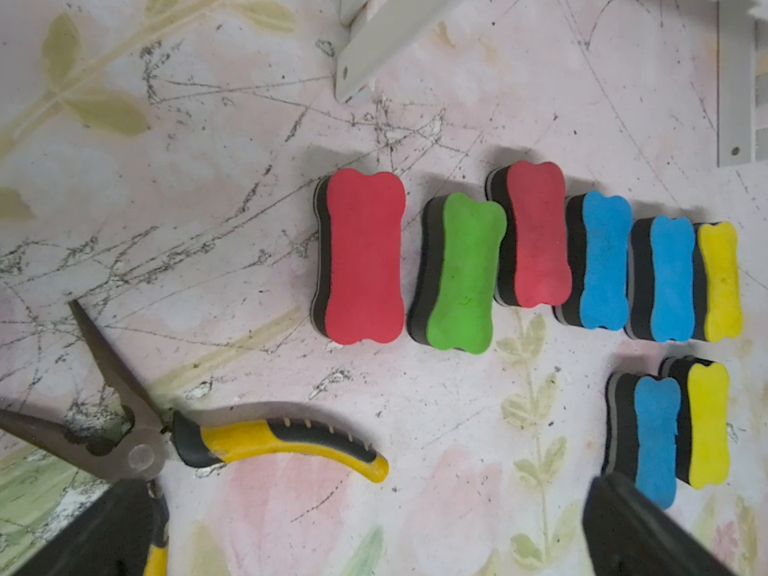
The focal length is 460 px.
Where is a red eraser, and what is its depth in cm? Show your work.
Position in the image: (361, 314)
Edges: (325, 256), (400, 257)
Size in the image = √((400 - 325)² + (257 - 256)²) = 75 px
Actual size ≈ 3.5 cm
Distance = focal length · actual size / size in the image = 460 · 3.5 / 75 = 21.5 cm
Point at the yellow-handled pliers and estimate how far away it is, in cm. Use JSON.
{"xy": [119, 460], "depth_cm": 17.2}
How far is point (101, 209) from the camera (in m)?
0.182
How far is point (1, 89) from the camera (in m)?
0.170
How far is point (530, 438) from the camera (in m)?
0.260
